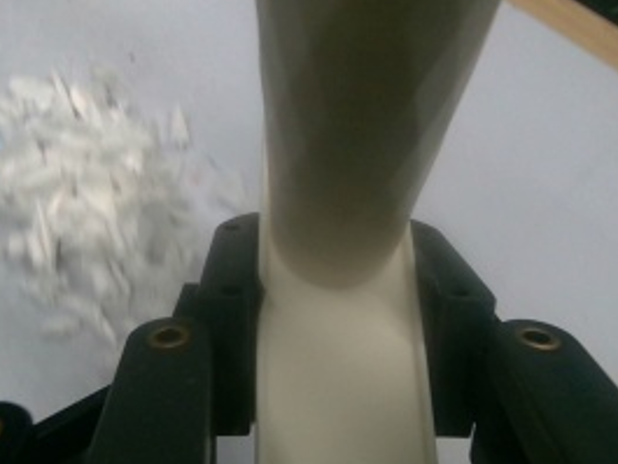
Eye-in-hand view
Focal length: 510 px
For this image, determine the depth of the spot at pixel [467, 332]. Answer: approx. 8.0 cm
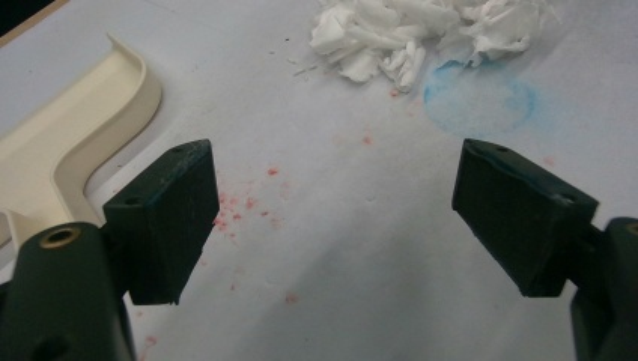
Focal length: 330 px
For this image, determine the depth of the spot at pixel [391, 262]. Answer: approx. 11.9 cm
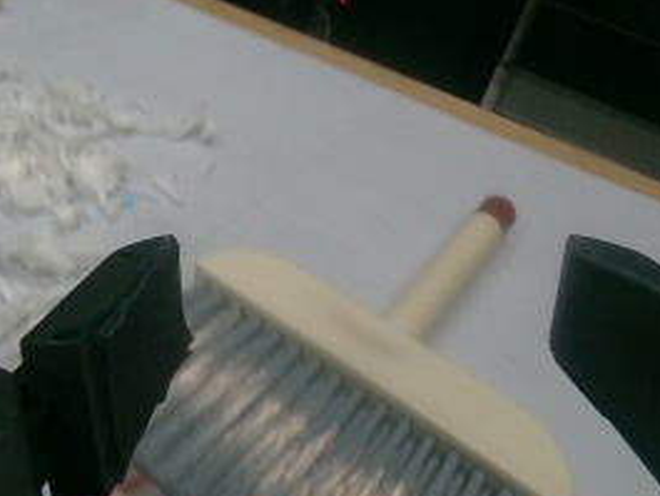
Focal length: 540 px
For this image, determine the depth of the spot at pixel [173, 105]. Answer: approx. 33.6 cm
